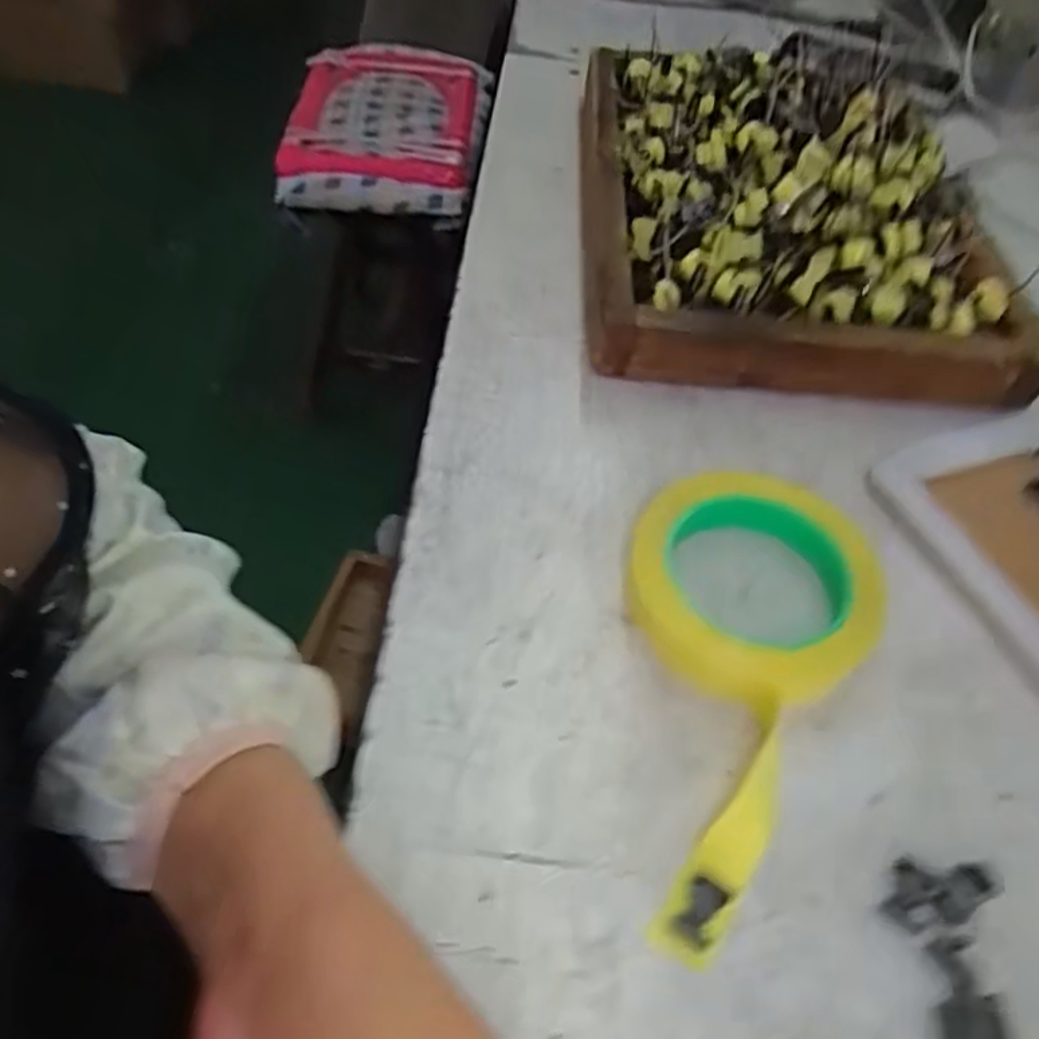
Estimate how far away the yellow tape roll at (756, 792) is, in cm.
32.8
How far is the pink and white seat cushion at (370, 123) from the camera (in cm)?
114.1
